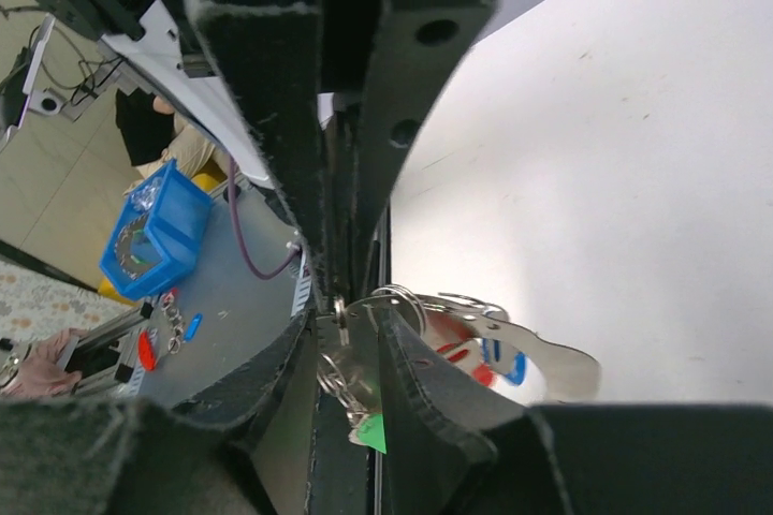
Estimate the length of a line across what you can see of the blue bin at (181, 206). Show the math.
Actual size ~ 24.4 cm
Edges: (109, 281), (202, 192)
Size in pixels = sqrt((202 - 109)**2 + (281 - 192)**2) = 129 px
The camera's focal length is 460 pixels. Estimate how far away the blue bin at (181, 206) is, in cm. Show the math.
Distance = focal length * actual size / size in pixels = 460 * 24.4 / 129 = 87.0 cm
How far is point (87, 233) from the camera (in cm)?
262.6
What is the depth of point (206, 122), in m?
0.456
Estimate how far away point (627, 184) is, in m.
0.384
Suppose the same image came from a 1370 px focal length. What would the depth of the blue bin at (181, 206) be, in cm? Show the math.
Distance = focal length * actual size / size in pixels = 1370 * 24.4 / 129 = 259.1 cm
